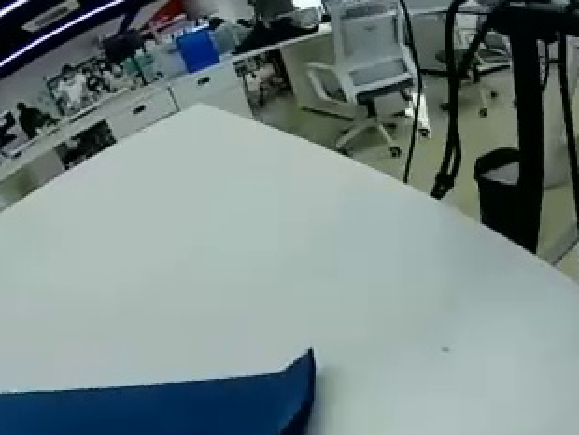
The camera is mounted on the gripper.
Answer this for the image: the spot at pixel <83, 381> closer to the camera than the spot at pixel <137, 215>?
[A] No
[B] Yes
[B]
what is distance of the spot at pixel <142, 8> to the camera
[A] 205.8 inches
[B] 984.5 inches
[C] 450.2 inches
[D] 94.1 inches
[A]
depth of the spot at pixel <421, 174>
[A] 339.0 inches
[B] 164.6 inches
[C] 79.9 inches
[C]
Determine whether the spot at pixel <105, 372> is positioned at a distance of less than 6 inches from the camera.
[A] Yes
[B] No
[B]
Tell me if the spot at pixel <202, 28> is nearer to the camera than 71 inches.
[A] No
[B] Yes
[A]
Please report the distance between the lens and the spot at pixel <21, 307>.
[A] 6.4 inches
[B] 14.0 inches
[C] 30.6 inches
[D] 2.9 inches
[B]
